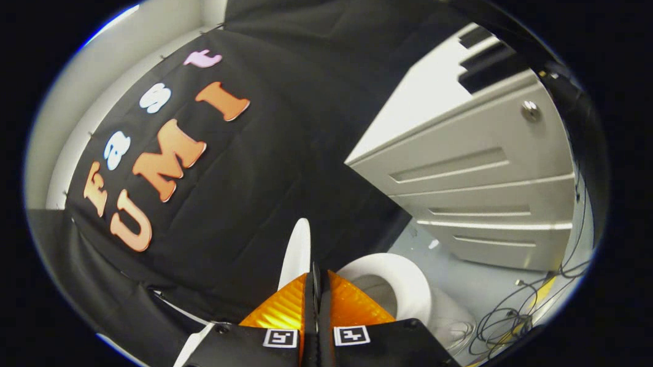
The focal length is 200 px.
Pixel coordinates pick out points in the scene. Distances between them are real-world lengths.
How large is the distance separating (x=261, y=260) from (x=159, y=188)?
2.271ft

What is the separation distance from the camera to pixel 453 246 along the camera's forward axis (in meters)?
0.525

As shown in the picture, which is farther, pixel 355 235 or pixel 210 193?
pixel 355 235

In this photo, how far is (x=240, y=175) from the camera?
89.6cm

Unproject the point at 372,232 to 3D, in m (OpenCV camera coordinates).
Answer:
(0.258, 0.314, 1.074)

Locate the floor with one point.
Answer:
(488, 283)

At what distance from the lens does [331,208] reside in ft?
3.318

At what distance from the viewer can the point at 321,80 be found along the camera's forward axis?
1.047 meters

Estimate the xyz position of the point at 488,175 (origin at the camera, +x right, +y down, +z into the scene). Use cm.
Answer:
(23.0, -1.6, 21.7)

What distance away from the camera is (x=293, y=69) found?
1005 mm

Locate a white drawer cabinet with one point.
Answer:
[470, 166]

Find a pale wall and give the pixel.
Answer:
(83, 92)

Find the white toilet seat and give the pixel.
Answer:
(409, 283)

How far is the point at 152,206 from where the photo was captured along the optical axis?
746 mm

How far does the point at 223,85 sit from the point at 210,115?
0.224 m

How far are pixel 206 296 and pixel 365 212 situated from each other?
1.118 metres

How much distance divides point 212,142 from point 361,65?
3.082ft

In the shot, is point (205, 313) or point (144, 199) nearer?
point (144, 199)

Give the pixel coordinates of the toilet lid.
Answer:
(297, 252)

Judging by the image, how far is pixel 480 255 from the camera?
0.433 m

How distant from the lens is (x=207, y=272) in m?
0.833
